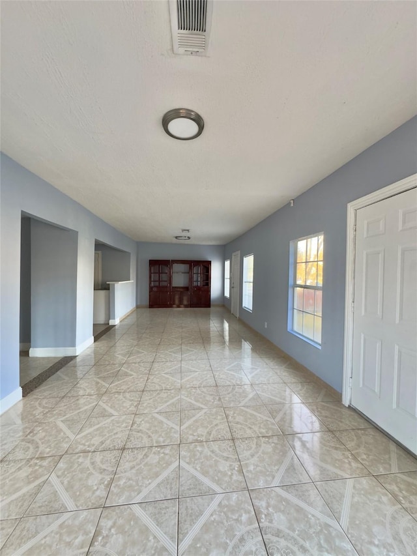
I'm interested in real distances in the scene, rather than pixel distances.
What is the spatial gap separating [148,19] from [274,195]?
98.3 inches

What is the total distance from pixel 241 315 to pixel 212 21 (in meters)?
5.94

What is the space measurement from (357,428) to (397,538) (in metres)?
0.87

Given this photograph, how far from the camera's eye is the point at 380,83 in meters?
1.30

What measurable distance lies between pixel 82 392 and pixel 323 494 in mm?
2430

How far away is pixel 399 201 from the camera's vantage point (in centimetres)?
173

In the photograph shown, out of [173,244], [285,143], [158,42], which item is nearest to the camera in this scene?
[158,42]

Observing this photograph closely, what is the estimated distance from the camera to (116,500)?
51.5 inches

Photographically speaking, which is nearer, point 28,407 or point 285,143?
point 285,143

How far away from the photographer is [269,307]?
14.2 feet

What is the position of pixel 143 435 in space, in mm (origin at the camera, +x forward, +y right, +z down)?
(1833, -541, 1317)

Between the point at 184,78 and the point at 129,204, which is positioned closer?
the point at 184,78

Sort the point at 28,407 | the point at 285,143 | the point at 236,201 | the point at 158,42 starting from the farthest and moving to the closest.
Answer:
the point at 236,201 → the point at 28,407 → the point at 285,143 → the point at 158,42

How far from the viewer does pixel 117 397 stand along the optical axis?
239 cm

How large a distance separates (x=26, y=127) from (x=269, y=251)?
148 inches

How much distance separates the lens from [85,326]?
3.93m

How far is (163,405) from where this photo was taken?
2248mm

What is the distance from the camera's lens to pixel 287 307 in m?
3.58

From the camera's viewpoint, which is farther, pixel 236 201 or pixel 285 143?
pixel 236 201

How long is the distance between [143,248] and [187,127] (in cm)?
709

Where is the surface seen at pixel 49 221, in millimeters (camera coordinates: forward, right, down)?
(2861, -2077, -739)

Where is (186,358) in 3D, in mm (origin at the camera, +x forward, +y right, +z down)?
(3529, -361, 1289)

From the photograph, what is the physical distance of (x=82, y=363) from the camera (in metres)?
3.31
